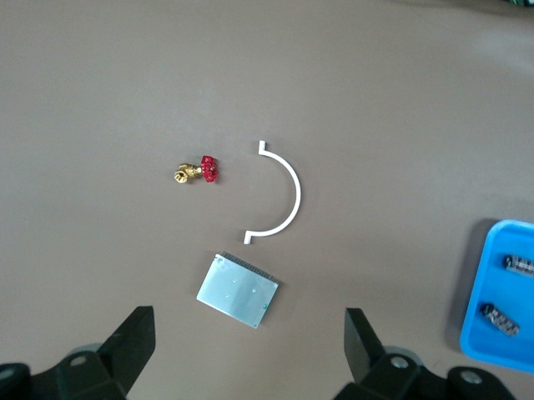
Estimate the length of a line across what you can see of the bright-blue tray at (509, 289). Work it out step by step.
Physical size ≈ 25.9 cm
Edge pixels: (496, 223), (496, 363)
Apparent size = 363 − 223 = 140 px
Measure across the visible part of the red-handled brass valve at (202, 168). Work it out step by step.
Physical size ≈ 7.4 cm
Edge pixels: (177, 169), (217, 168)
Apparent size = √((217 − 177)² + (169 − 168)²) = 40 px
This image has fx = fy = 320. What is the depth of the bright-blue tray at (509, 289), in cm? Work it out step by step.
Distance = focal length × physical size / apparent size = 320 × 25.9 / 140 = 59.2 cm
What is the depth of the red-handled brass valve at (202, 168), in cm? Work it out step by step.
Distance = focal length × physical size / apparent size = 320 × 7.4 / 40 = 59.2 cm
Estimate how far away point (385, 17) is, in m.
0.588
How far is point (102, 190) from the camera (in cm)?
65.8
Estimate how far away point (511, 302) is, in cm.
60.0
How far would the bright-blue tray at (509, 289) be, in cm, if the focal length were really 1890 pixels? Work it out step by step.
Distance = focal length × physical size / apparent size = 1890 × 25.9 / 140 = 349.6 cm
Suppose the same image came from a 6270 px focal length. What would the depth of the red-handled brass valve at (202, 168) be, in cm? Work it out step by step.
Distance = focal length × physical size / apparent size = 6270 × 7.4 / 40 = 1160.0 cm
